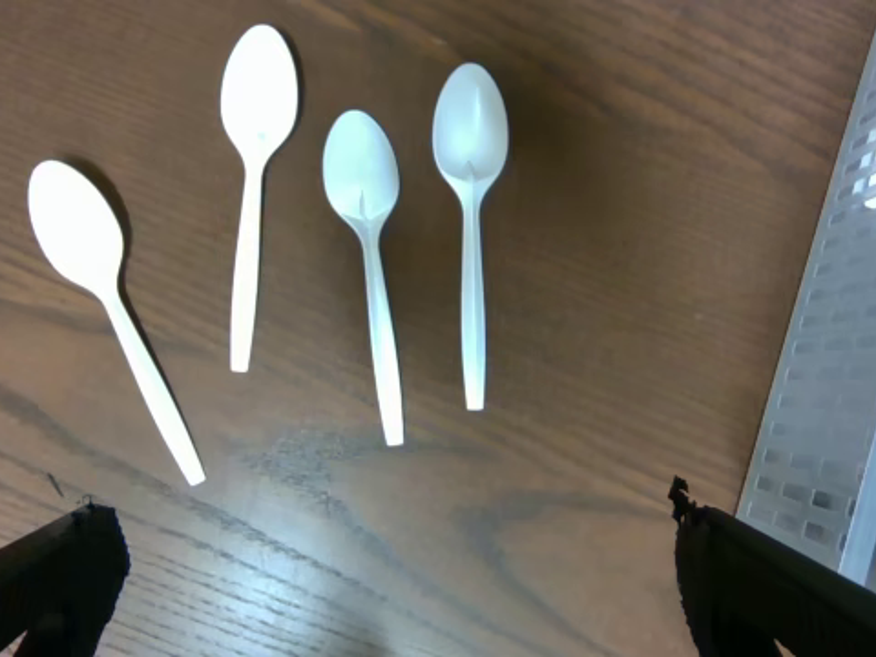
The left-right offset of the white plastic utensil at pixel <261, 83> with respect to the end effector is 6.5 cm left.
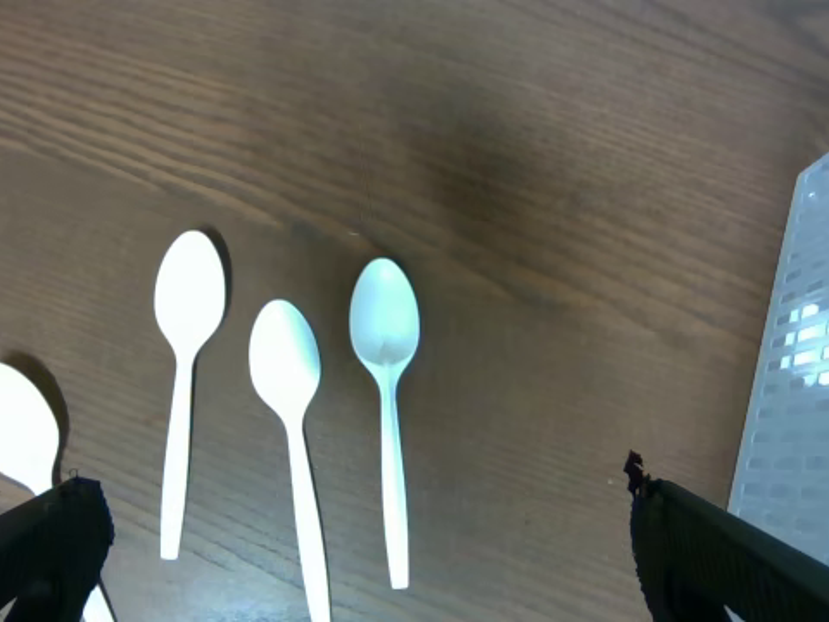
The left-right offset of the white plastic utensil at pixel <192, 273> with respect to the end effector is 9.3 cm left.
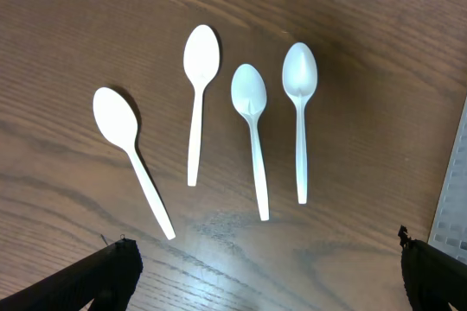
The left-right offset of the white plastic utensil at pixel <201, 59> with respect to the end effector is 7.1 cm left.
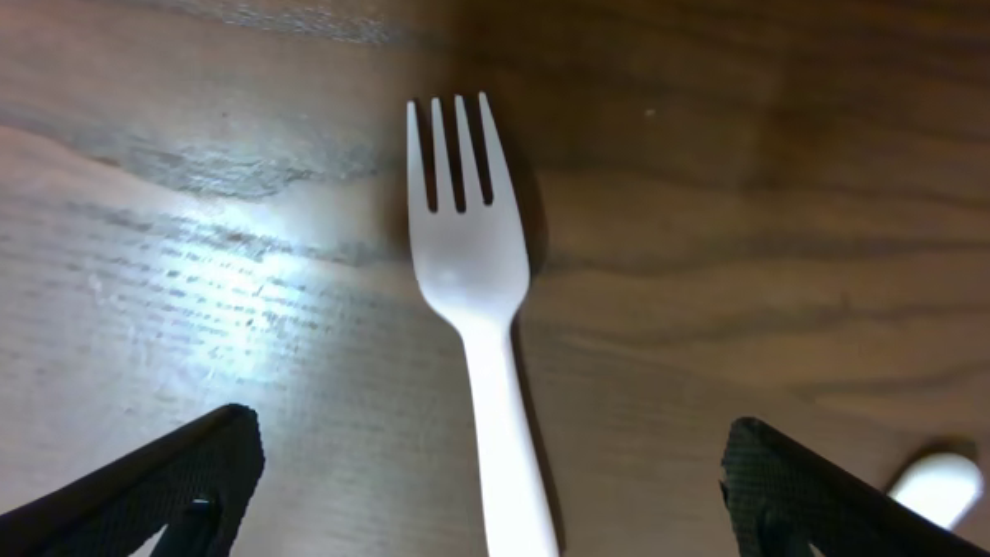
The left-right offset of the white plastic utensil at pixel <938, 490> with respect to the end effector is 13.7 cm right.
